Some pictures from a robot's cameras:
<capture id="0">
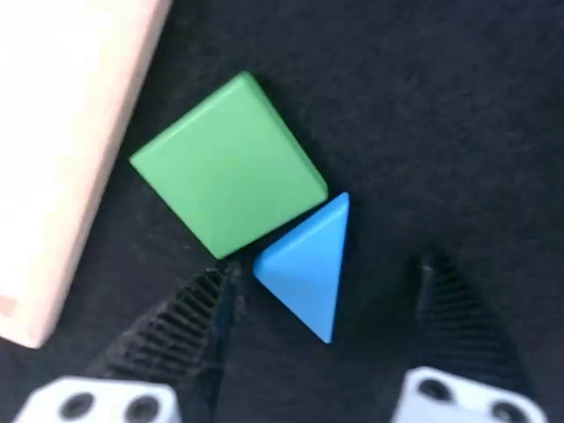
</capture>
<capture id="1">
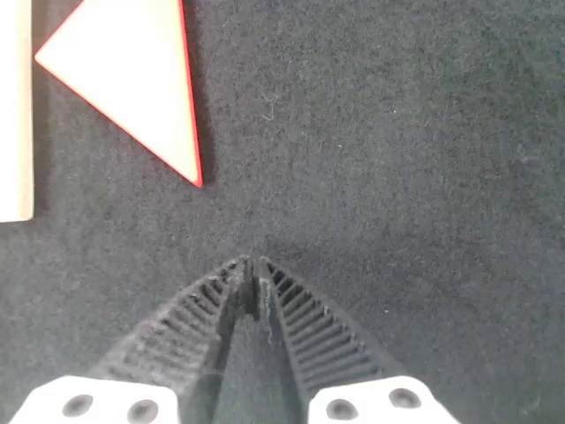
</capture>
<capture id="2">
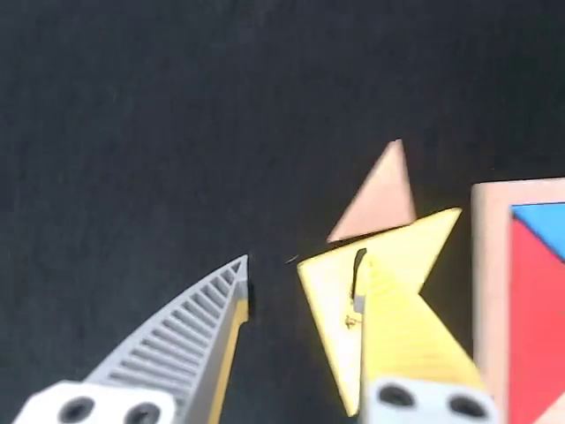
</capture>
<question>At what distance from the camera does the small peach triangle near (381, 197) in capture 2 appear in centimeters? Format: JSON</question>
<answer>{"estimate_cm": 16.8}</answer>
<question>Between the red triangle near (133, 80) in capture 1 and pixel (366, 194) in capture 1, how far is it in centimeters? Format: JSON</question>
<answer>{"estimate_cm": 9.3}</answer>
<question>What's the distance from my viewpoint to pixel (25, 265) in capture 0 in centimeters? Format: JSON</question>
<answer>{"estimate_cm": 13.4}</answer>
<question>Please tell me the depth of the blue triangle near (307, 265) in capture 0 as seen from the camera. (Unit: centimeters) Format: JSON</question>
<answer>{"estimate_cm": 12.2}</answer>
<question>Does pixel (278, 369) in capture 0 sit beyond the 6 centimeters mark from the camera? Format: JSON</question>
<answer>{"estimate": true}</answer>
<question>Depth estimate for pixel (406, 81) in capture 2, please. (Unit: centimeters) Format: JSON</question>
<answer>{"estimate_cm": 16.5}</answer>
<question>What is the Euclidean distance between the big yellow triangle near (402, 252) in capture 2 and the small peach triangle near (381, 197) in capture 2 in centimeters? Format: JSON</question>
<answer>{"estimate_cm": 2.4}</answer>
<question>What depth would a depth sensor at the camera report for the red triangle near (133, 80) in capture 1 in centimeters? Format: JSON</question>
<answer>{"estimate_cm": 14.0}</answer>
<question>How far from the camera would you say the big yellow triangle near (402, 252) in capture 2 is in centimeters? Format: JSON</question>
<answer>{"estimate_cm": 16.2}</answer>
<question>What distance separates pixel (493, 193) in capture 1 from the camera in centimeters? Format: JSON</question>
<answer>{"estimate_cm": 15.2}</answer>
